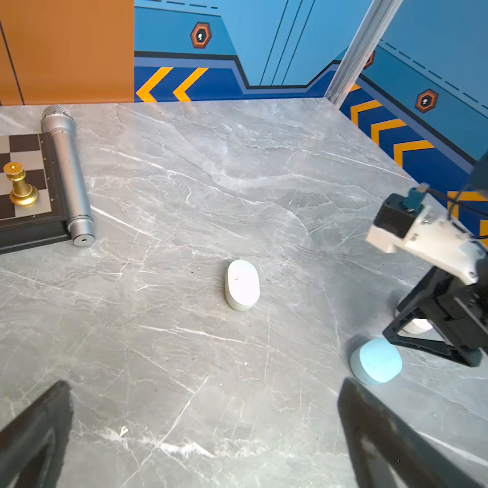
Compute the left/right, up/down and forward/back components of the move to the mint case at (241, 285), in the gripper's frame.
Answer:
Move 4.6 cm to the right, 10.8 cm down and 21.1 cm forward.
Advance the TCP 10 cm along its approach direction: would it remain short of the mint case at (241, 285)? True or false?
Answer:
True
